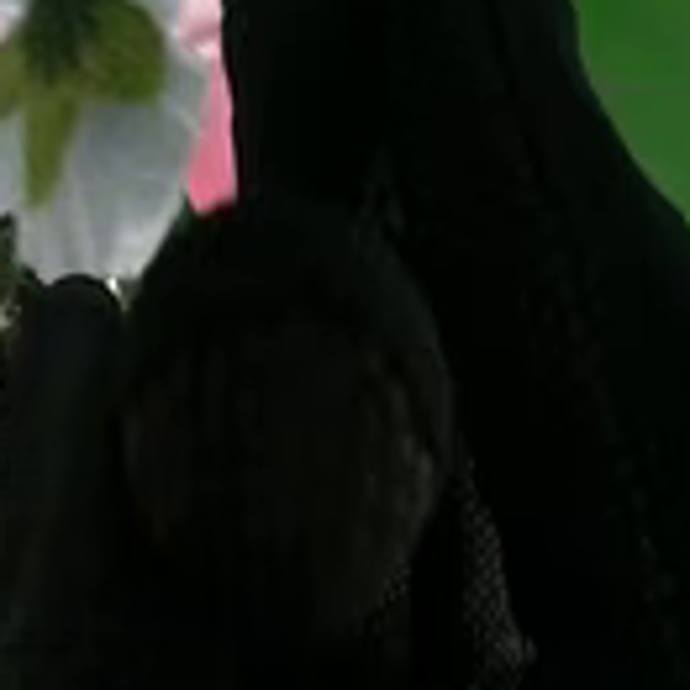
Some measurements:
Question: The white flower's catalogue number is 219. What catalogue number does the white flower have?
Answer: 219

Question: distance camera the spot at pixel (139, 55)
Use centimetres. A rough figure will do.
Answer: 11 cm

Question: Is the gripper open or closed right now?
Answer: It's too dark to tell whether the gripper is open or closed.

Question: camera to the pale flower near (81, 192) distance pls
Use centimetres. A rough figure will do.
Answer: 11 cm

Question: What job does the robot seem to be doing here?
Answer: Possibly handling artificial flowers.

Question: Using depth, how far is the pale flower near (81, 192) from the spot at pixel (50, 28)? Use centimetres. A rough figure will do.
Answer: 2 cm

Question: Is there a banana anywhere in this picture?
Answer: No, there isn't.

